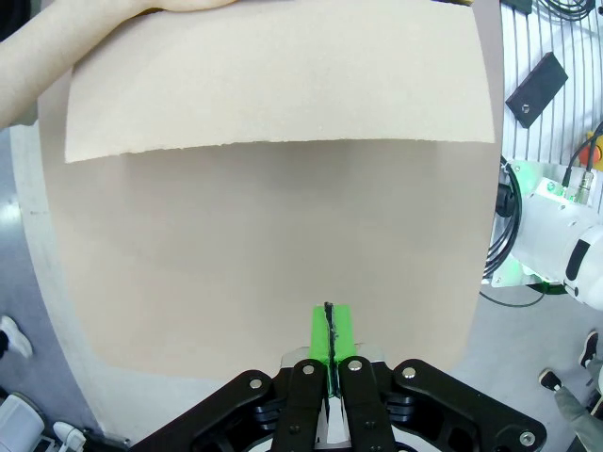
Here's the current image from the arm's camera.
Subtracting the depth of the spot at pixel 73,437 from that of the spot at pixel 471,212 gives -1437 mm.
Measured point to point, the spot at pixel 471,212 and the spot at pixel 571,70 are 415 mm apart.
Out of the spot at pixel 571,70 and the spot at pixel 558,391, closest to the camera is the spot at pixel 571,70.
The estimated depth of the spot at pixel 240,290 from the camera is 427 mm.
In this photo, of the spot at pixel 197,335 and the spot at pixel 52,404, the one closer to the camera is the spot at pixel 197,335.
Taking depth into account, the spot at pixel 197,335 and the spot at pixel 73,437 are 2526 mm apart.
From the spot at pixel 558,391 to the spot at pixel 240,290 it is 2305 mm.
